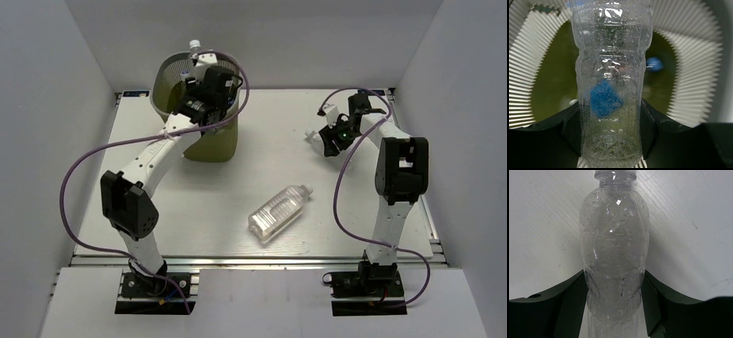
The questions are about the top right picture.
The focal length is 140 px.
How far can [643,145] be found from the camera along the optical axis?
0.11 meters

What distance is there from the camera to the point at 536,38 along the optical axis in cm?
47.6

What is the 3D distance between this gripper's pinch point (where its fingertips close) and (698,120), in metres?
0.35

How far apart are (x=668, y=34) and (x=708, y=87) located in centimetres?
21.5

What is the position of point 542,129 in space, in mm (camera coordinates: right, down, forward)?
(-36, 21, 64)

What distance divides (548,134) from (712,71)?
0.50 metres

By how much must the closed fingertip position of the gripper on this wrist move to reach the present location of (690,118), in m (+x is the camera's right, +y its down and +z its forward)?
(0.216, 0.081, 0.247)

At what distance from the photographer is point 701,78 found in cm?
42.5

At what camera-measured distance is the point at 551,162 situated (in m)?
0.07

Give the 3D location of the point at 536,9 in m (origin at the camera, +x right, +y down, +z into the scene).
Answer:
(-0.306, -0.283, 0.507)

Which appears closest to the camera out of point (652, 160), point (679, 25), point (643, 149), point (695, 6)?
point (652, 160)

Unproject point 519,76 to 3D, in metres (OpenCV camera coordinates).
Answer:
(-0.325, -0.030, 0.444)

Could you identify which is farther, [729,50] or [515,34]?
[515,34]

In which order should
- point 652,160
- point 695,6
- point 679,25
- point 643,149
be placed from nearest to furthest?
point 652,160
point 643,149
point 695,6
point 679,25

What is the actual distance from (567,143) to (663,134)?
61 millimetres

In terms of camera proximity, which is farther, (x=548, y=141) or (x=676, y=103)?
(x=676, y=103)

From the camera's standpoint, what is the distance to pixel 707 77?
42.5 centimetres

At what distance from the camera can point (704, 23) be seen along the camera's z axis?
1.335 ft

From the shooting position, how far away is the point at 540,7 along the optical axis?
0.51 m

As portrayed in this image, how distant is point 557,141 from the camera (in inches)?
2.90

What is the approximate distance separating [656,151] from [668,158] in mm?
12

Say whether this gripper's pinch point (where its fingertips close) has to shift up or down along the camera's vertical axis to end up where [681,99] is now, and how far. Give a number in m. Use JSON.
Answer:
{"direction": "down", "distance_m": 0.025}

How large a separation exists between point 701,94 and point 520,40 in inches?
24.69

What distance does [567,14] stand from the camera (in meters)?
0.49

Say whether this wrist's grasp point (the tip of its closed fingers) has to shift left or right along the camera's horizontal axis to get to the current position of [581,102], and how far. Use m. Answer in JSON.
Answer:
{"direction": "left", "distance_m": 0.027}

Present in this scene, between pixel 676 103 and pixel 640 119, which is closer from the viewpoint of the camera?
pixel 640 119

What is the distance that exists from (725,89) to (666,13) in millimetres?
294
